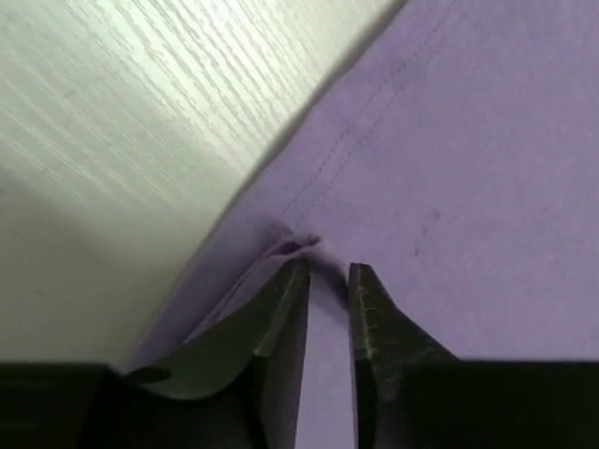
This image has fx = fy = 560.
Q1. Could you check if the surface at (x=64, y=250) is closer to the camera than 0.3m? Return a boolean.
A1. True

Q2. Estimate the distance that separates the surface at (x=0, y=182) and the surface at (x=65, y=19). Answer in metres.
A2. I get 0.038m.

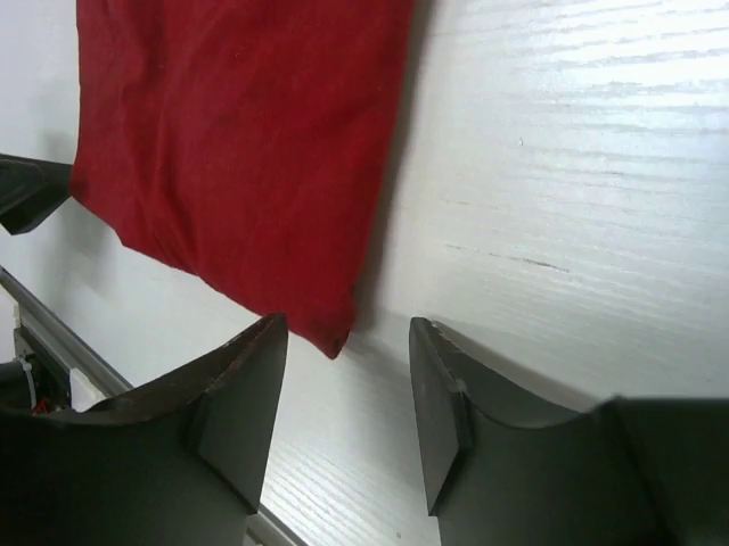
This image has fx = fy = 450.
Q3. Could you check if the surface at (x=437, y=97) is closer to the camera than 0.06m? Return a boolean.
A3. False

Q4. Estimate the distance that separates the surface at (x=362, y=441) and the surface at (x=414, y=26). Answer in metres.
A4. I get 0.150m.

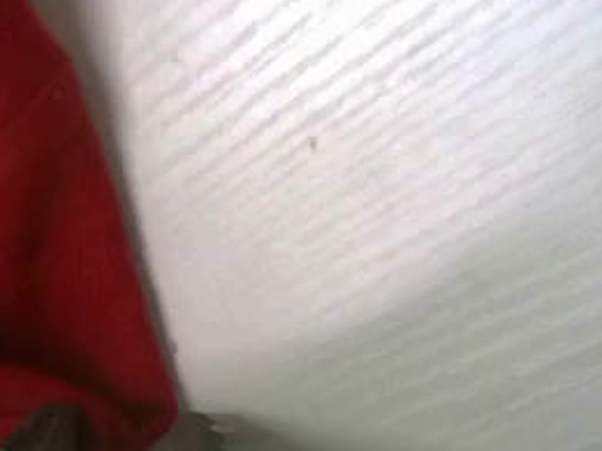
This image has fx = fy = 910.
Q5. Could you check if the surface at (x=193, y=392) is closer to the camera than 0.2m? Return a boolean.
A5. True

Q6. Estimate the distance that separates the surface at (x=536, y=176) and the surface at (x=193, y=392). Answer in metres.
A6. I get 0.059m.

